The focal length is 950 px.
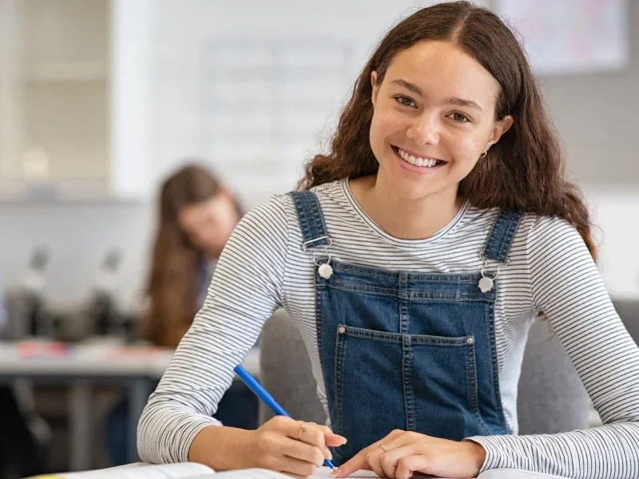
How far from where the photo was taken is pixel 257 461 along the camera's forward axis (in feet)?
3.42

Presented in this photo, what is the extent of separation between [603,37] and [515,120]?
2950mm

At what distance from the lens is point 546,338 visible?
1520mm

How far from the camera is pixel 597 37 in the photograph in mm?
4049

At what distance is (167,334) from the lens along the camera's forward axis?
2.96m

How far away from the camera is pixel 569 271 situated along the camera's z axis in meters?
1.26

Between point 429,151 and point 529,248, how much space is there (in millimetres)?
202

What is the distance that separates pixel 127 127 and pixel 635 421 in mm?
3567

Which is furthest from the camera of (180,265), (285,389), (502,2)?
(502,2)

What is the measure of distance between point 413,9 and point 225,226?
1.66 meters

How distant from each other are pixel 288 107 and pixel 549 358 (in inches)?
123

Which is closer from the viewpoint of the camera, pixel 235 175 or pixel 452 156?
pixel 452 156

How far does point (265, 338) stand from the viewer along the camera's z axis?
151cm

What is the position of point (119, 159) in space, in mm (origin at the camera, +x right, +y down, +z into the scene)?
(-909, -365, 4299)

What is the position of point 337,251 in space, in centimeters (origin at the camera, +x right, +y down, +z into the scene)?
(3, 2, 133)

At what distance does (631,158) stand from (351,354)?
3.04m

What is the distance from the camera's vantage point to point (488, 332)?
1302 millimetres

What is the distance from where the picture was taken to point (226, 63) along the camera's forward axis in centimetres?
451

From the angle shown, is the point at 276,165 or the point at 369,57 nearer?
the point at 369,57

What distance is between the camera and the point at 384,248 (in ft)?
4.36

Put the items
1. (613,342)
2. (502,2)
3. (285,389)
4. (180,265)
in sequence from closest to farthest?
(613,342) → (285,389) → (180,265) → (502,2)

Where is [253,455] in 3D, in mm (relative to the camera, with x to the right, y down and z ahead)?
(-73, 238, 1047)

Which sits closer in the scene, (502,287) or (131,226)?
(502,287)
